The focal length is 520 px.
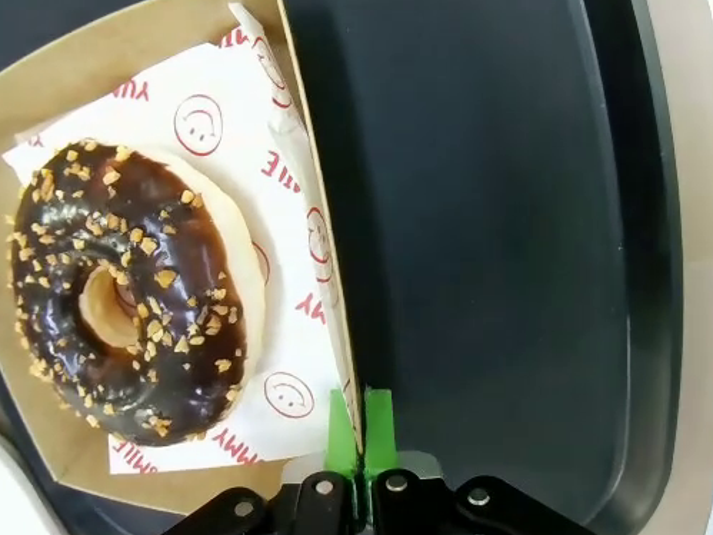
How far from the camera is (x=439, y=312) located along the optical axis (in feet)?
0.512

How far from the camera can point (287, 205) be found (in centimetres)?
13.3

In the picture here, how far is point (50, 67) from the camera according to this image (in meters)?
0.121

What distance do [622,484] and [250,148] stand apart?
0.559 ft

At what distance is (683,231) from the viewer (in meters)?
0.133

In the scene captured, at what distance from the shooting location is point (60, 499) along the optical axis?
0.208 metres

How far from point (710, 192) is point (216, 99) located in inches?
5.70

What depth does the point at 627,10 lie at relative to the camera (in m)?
0.117

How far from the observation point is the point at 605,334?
14.9 cm

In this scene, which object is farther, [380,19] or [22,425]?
[22,425]

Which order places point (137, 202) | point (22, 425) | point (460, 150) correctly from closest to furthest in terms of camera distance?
point (137, 202)
point (460, 150)
point (22, 425)

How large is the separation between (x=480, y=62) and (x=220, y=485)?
0.508 ft

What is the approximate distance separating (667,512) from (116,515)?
0.806 feet

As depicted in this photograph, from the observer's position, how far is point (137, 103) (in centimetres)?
13.3

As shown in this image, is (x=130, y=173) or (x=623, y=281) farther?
(x=623, y=281)

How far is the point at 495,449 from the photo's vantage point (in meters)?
0.167

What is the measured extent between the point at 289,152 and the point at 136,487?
13.2cm

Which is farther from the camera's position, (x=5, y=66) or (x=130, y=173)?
(x=5, y=66)

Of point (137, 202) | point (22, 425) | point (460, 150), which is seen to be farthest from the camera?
point (22, 425)

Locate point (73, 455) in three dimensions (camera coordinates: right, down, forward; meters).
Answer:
(-0.108, 0.073, 0.170)

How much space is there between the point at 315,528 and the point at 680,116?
0.141 meters

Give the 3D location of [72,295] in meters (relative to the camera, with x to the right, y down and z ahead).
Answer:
(-0.082, 0.008, 0.134)

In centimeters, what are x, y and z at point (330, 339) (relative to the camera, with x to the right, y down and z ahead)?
(-0.6, 1.8, 13.2)
